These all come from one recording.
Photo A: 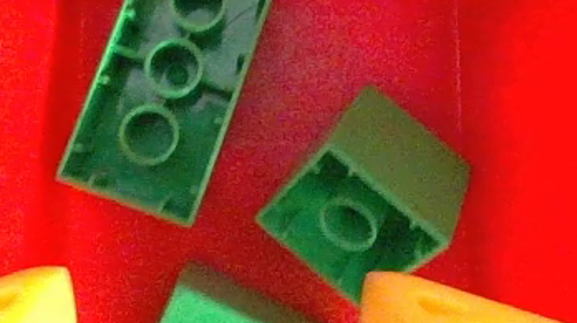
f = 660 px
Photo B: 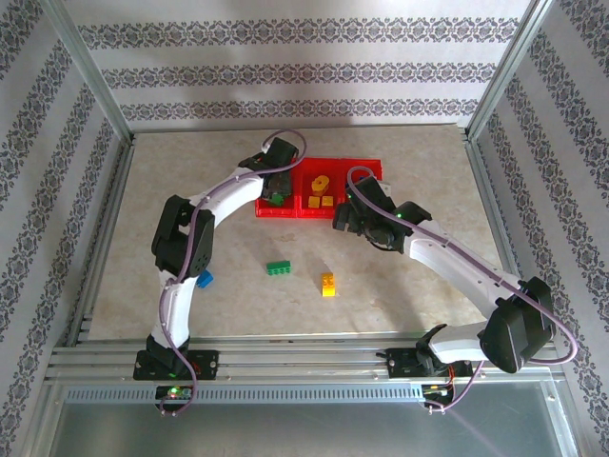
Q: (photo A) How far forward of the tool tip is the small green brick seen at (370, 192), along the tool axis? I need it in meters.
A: 0.044 m along the approach axis.
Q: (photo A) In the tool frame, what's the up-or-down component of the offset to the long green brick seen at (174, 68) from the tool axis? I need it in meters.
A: 0.006 m up in the wrist view.
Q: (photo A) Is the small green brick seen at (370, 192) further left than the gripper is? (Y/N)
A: N
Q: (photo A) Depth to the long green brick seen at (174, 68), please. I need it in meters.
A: Maybe 0.150 m.
